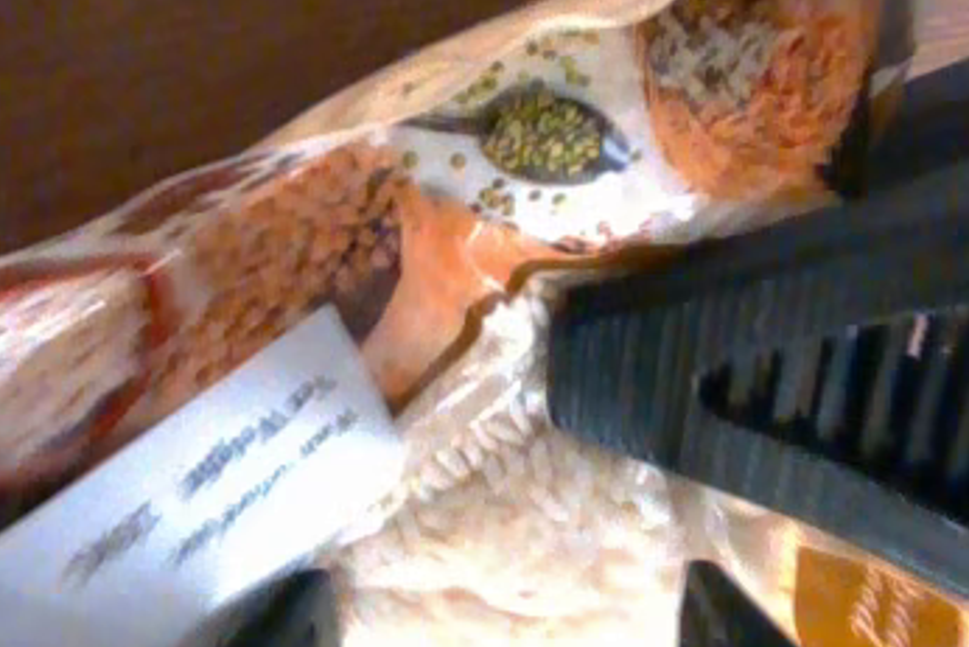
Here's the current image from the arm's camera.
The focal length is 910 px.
> If I'm facing the camera, should I look to my right or left of the white label at (x=82, y=614) to find the packet at (x=631, y=121)?
left
> If I'm looking into the lens and want the white label at (x=82, y=614) moved next to the packet at (x=631, y=121), do I move it to my right or left?
left
